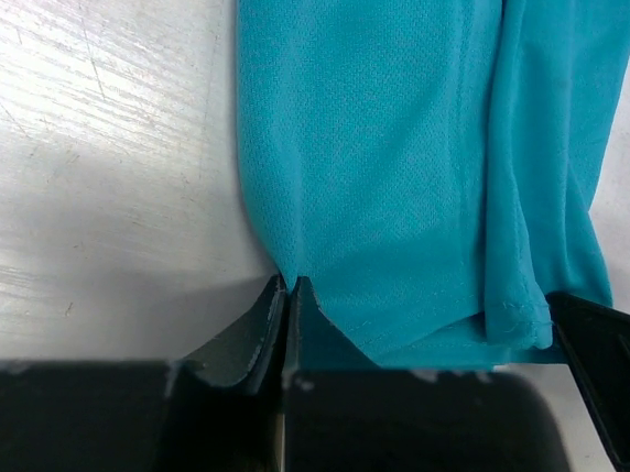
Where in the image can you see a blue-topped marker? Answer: Not found
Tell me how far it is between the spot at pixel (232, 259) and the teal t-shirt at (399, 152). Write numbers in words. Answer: Seven centimetres
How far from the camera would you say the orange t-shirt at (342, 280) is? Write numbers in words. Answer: Orange t-shirt not found
